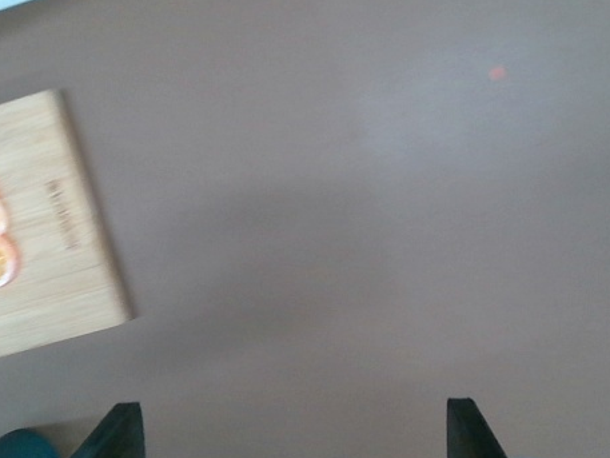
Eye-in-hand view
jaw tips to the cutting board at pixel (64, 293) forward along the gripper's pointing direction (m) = 0.35
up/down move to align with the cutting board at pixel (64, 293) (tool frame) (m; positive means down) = 0.05
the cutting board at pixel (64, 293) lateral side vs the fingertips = left
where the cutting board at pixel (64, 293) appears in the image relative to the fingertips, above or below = above
